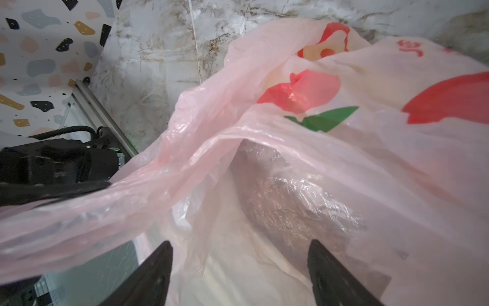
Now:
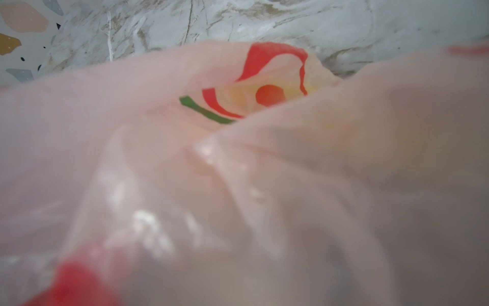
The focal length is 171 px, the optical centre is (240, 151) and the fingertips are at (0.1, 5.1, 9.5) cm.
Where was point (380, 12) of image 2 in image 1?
out of view
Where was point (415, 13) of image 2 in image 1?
out of view
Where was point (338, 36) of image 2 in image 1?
[371, 3]
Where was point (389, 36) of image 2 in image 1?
[405, 6]
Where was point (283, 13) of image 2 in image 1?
out of view
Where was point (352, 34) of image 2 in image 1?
[382, 2]
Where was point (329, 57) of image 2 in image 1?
[362, 17]
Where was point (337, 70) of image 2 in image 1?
[364, 27]
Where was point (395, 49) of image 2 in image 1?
[406, 17]
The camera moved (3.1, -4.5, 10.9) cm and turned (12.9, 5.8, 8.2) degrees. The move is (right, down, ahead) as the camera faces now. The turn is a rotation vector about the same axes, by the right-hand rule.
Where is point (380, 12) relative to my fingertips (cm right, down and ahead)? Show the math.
In image 1: out of view, so can't triangulate
Depth ≈ 13.1 cm
Right of the camera ≈ 10.8 cm
Down from the camera ≈ -10.0 cm
From the fingertips = (right, down, depth) - fingertips = (10.8, -10.0, 13.1) - (0.1, 5.1, 9.5) = (10.7, -15.1, 3.6) cm
Between the fingers? no
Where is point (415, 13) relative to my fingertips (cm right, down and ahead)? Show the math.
In image 1: out of view, so can't triangulate
Depth ≈ 12.2 cm
Right of the camera ≈ 12.6 cm
Down from the camera ≈ -9.2 cm
From the fingertips = (right, down, depth) - fingertips = (12.6, -9.2, 12.2) - (0.1, 5.1, 9.5) = (12.5, -14.3, 2.7) cm
Between the fingers? no
